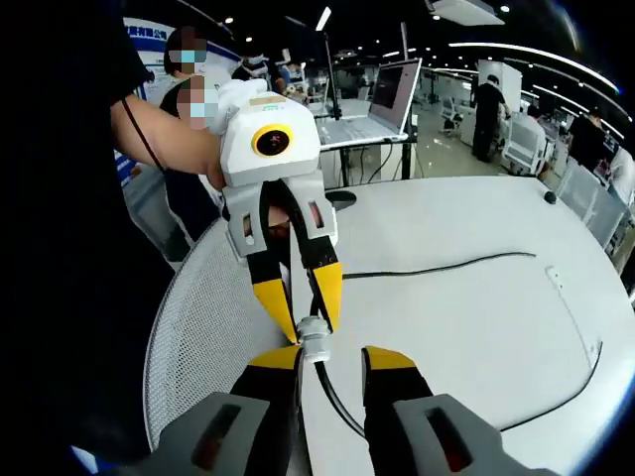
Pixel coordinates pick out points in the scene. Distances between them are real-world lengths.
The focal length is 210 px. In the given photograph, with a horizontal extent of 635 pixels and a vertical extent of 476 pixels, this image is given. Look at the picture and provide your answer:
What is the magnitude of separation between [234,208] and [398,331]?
27.4 cm

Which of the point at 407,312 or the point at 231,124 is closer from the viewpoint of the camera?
the point at 231,124

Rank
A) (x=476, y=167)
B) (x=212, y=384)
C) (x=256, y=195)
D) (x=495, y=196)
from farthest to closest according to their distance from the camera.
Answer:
1. (x=476, y=167)
2. (x=495, y=196)
3. (x=212, y=384)
4. (x=256, y=195)

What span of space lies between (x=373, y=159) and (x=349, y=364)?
215.9 centimetres

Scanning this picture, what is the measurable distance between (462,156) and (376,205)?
3.341 metres

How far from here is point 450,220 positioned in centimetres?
45.1

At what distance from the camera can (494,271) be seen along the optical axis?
0.326 metres

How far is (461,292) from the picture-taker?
12.27 inches

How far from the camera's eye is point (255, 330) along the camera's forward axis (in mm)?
281

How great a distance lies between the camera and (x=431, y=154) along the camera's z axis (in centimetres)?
274.4

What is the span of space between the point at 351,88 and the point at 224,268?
195.36 inches

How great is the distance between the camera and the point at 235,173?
0.447 feet

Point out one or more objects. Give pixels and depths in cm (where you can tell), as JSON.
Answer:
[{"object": "gland", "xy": [313, 342], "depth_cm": 12.8}, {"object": "cable", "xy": [332, 398]}]

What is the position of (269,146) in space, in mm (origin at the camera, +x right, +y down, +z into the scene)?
(-37, -66, 124)

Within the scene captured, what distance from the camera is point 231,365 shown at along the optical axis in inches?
8.65

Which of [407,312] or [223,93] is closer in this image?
[223,93]

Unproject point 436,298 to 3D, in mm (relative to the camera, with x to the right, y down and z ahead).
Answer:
(188, 89, 314)

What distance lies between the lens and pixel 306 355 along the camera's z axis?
125 mm
